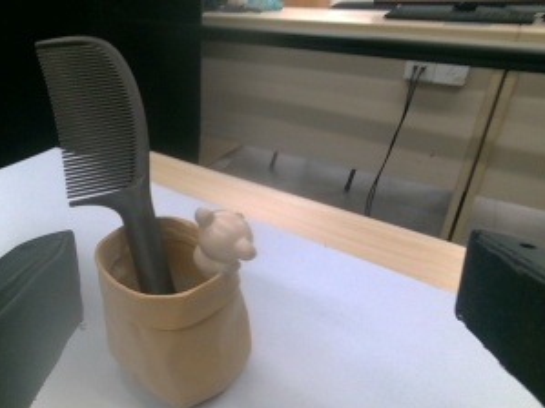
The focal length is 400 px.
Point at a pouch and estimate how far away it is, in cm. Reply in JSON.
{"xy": [177, 343], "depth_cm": 18.9}
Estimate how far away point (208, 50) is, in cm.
161.9
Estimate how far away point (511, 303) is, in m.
0.075
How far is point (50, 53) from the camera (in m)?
0.232
